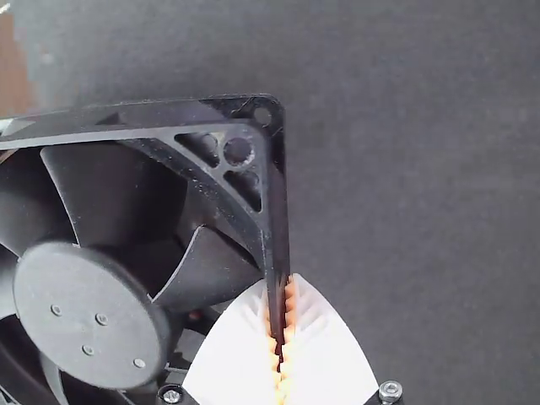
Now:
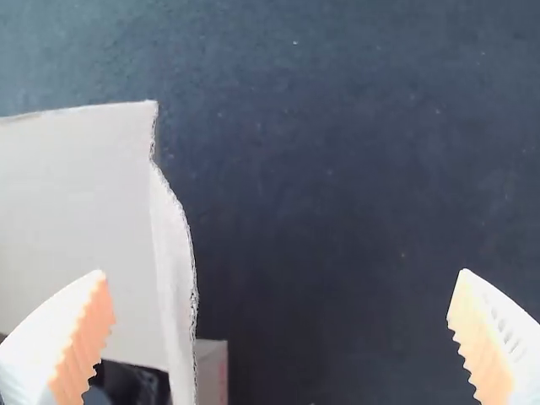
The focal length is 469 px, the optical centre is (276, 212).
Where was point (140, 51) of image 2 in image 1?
out of view
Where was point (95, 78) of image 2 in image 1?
[33, 20]
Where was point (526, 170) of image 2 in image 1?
out of view
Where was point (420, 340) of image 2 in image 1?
[297, 111]
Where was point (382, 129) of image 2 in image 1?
out of view
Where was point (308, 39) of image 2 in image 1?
out of view
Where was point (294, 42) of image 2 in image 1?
out of view
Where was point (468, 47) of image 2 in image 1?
out of view
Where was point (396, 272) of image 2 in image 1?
[259, 59]
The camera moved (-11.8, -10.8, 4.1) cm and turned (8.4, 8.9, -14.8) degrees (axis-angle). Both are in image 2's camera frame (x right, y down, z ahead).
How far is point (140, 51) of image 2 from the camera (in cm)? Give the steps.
Match in image 1: out of view, so can't triangulate
Depth by eye ≈ 33.4 cm
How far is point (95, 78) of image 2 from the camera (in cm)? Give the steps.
Match in image 1: (33, 20)
Lens distortion: too large to triangulate
Depth by eye ≈ 33.6 cm
